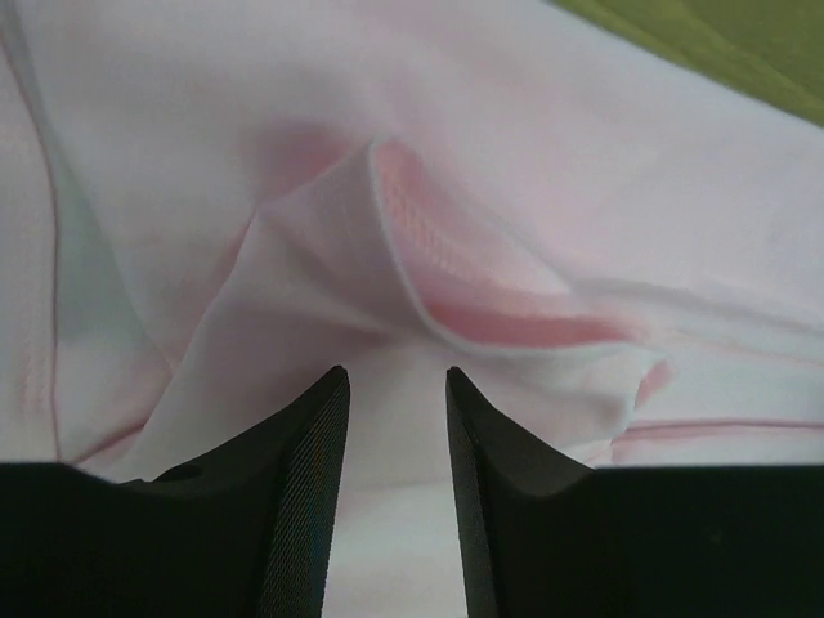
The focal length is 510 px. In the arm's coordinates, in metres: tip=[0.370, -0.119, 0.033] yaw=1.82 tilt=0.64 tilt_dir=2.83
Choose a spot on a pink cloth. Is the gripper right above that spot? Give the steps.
Pink cloth: at (393, 189)
Going straight down, the gripper lands at: (375, 345)
Offset right in the image ~ 0.006 m
Offset up in the image ~ 0.050 m
Image right, in the arm's axes = (cos(yaw), sin(yaw)) = (cos(1.82), sin(1.82)) = (-0.247, 0.969)
Image up, in the arm's axes = (-sin(yaw), cos(yaw)) = (-0.969, -0.247)
Move = offset right * image right + offset up * image up = 0.006 * (-0.247, 0.969) + 0.050 * (-0.969, -0.247) = (-0.050, -0.007) m
Target = tip + move = (0.370, -0.119) + (-0.050, -0.007) = (0.320, -0.126) m
Distance to move = sqrt((-0.050)**2 + (-0.007)**2) = 0.050 m
Lined up (within 0.02 m)? 0.050 >= 0.02, so no
